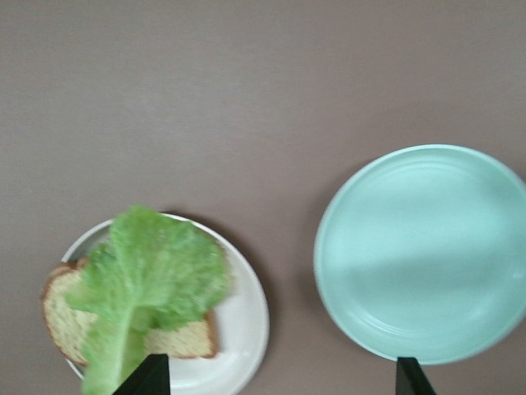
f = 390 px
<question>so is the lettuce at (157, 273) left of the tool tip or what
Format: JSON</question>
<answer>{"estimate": true}</answer>
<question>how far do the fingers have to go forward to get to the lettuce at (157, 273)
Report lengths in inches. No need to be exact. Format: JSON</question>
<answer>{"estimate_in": 6}</answer>
